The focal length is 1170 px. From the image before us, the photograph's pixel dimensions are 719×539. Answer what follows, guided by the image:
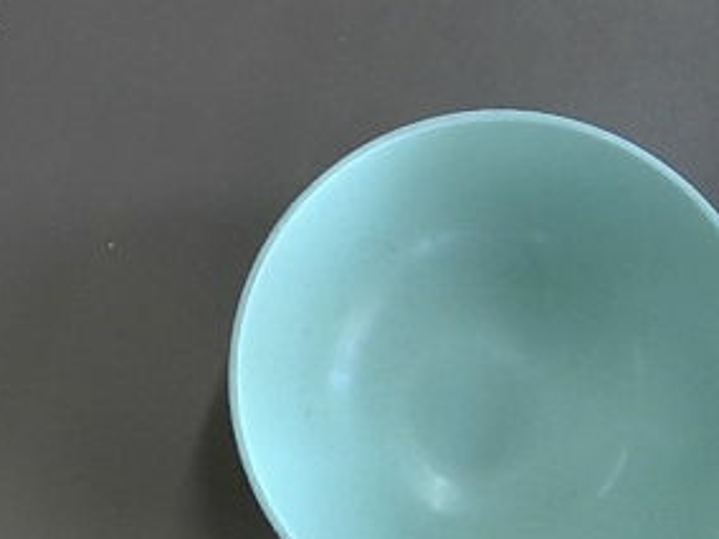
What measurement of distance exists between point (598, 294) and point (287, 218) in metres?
0.092

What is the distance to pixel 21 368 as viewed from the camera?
347 mm

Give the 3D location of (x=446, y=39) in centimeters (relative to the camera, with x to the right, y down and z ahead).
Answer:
(2.7, -7.1, 36.4)

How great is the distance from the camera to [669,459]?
1.007ft

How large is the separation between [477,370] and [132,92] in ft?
0.448

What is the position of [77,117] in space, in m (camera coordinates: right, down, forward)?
(-0.087, -0.047, 0.362)

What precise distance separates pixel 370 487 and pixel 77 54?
163mm

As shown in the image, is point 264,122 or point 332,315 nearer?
point 332,315

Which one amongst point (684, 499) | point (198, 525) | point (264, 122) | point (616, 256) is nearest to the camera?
point (684, 499)

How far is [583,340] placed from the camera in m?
0.331

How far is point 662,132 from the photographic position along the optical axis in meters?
0.357

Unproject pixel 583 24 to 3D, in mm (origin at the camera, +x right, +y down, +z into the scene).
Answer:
(69, -76, 364)

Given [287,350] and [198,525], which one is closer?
[287,350]

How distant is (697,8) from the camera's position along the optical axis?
1.196ft

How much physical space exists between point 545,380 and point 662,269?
0.049 meters

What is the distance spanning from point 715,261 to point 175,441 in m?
0.159

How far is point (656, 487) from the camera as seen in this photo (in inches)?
12.05

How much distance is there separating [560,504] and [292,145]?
0.437 ft

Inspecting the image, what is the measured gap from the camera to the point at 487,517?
1.068 feet

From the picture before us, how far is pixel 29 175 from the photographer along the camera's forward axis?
35.9 cm

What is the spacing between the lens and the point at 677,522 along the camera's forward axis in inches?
11.52

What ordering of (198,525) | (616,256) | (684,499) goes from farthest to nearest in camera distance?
(198,525) > (616,256) > (684,499)

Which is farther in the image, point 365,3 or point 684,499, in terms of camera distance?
point 365,3
